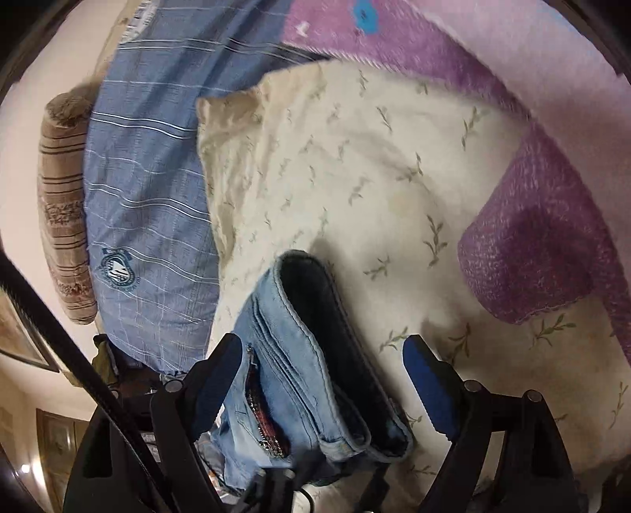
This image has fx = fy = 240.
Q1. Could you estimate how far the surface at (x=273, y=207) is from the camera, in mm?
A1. Roughly 308 millimetres.

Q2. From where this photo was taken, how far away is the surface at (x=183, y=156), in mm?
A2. Roughly 331 millimetres.

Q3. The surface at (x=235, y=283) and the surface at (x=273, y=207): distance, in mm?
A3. Roughly 179 millimetres.

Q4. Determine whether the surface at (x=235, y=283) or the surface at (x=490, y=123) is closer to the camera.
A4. The surface at (x=490, y=123).

